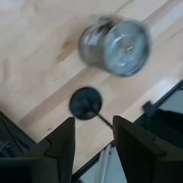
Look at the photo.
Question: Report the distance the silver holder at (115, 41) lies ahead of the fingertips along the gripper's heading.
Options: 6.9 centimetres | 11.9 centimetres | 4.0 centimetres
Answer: 11.9 centimetres

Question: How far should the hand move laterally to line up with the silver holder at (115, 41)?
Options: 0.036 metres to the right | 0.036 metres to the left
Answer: 0.036 metres to the right

